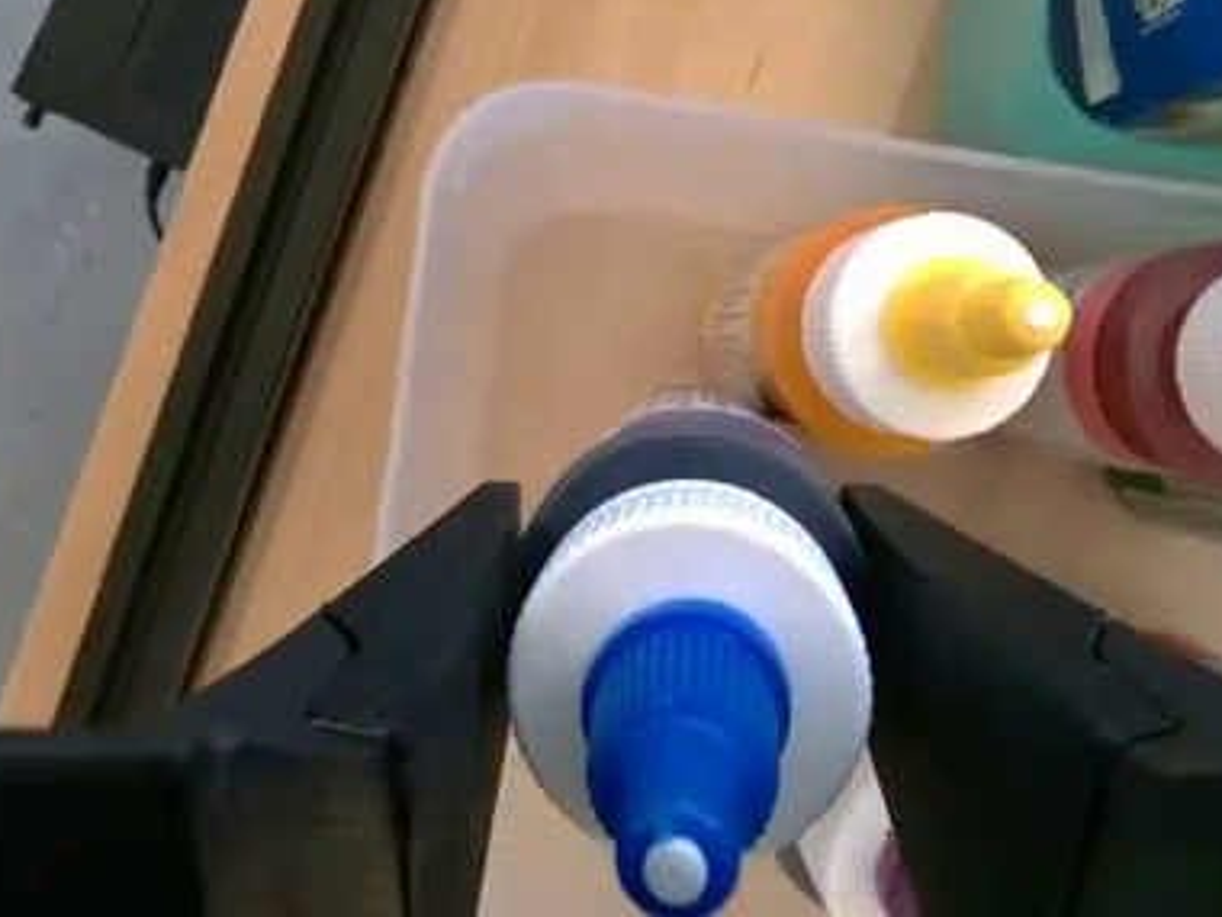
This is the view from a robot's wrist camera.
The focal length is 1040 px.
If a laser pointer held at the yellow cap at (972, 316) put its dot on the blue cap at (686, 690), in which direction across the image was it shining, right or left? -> left
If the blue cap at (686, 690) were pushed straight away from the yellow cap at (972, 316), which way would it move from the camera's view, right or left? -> left
